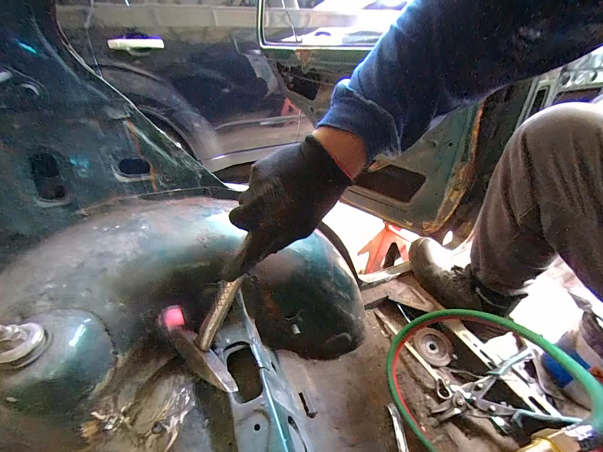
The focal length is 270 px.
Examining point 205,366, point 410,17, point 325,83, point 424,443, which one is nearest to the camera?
point 410,17

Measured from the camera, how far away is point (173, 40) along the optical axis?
5.764ft

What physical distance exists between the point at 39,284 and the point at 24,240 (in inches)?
3.27

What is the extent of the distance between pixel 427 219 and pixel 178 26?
5.814 feet

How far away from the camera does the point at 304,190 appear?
28.9 cm

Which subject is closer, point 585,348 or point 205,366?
point 205,366

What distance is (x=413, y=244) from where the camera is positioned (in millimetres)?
784

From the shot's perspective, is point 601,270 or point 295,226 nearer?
point 295,226

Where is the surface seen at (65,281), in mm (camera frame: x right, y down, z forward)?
(-253, 60, 289)

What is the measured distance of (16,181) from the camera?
0.310 metres

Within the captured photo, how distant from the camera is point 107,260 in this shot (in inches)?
11.98

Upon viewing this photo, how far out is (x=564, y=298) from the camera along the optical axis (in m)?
0.873

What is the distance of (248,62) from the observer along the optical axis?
72.85 inches

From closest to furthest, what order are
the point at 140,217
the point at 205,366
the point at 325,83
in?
the point at 205,366 → the point at 140,217 → the point at 325,83

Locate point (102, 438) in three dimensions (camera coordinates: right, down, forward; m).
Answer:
(-0.223, 0.238, 0.303)

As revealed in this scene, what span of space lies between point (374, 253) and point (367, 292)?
0.640 metres

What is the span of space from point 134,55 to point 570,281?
7.816ft

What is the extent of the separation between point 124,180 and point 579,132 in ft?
2.219

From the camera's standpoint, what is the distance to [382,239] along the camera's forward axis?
1285 millimetres

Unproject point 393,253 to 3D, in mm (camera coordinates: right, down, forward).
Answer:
(485, 147, 1425)

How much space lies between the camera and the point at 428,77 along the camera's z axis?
0.286 meters

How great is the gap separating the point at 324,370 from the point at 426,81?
1.674 ft

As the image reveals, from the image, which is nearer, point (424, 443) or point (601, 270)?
point (601, 270)
